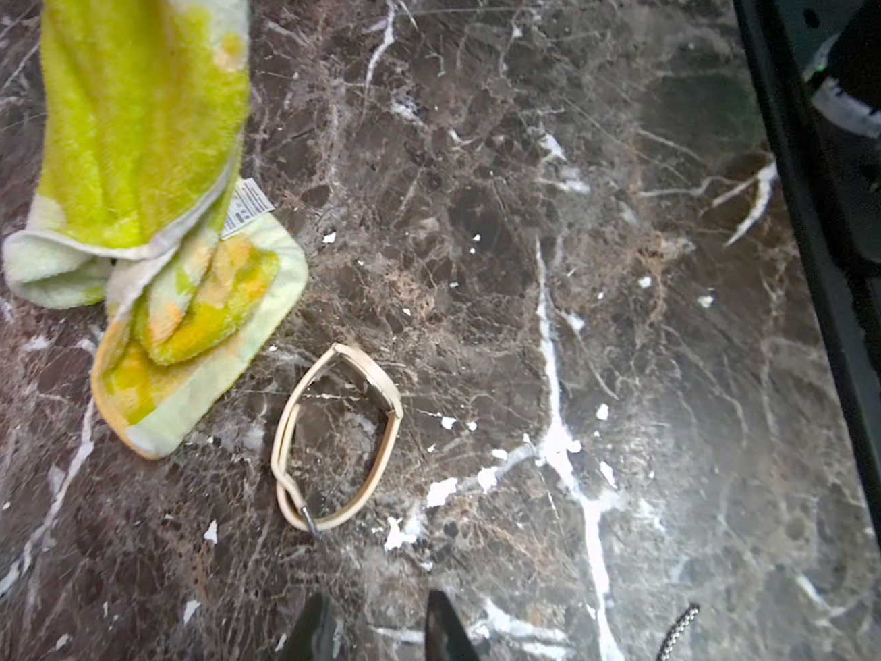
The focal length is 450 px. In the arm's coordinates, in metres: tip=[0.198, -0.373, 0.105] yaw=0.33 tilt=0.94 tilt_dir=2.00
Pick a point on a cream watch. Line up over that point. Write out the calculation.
Cream watch: pixel (336, 435)
Where the gripper would land: (408, 607)
Offset right in the image ≈ -0.030 m
Offset up in the image ≈ 0.065 m
Image right, in the arm's axes = (cos(yaw), sin(yaw)) = (cos(0.33), sin(0.33)) = (0.946, 0.324)
Image up, in the arm's axes = (-sin(yaw), cos(yaw)) = (-0.324, 0.946)
Move = offset right * image right + offset up * image up = -0.030 * (0.946, 0.324) + 0.065 * (-0.324, 0.946) = (-0.049, 0.052) m
New position = tip + move = (0.198, -0.373) + (-0.049, 0.052) = (0.149, -0.321) m
Distance to move = sqrt((-0.049)^2 + 0.052^2) = 0.071 m
Lined up already (within 0.02 m)? 0.071 >= 0.02, so no
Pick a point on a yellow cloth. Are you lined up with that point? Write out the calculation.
Yellow cloth: pixel (144, 142)
Where the gripper would land: (408, 607)
Offset right in the image ≈ -0.096 m
Offset up in the image ≈ 0.159 m
Image right, in the arm's axes = (cos(yaw), sin(yaw)) = (cos(0.33), sin(0.33)) = (0.946, 0.324)
Image up, in the arm's axes = (-sin(yaw), cos(yaw)) = (-0.324, 0.946)
Move = offset right * image right + offset up * image up = -0.096 * (0.946, 0.324) + 0.159 * (-0.324, 0.946) = (-0.142, 0.119) m
New position = tip + move = (0.198, -0.373) + (-0.142, 0.119) = (0.056, -0.254) m
Distance to move = sqrt((-0.142)^2 + 0.119^2) = 0.185 m
Lined up (within 0.02 m)? 0.185 >= 0.02, so no
